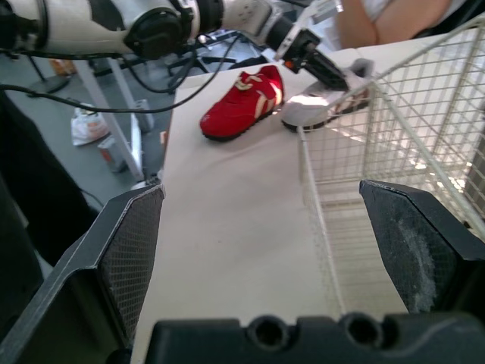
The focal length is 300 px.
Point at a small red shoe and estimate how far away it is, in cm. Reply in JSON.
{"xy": [255, 96], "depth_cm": 44.5}
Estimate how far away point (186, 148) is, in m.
0.457
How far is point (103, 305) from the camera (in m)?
0.063
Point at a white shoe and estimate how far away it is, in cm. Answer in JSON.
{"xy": [301, 110], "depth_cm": 42.0}
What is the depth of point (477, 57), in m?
0.222
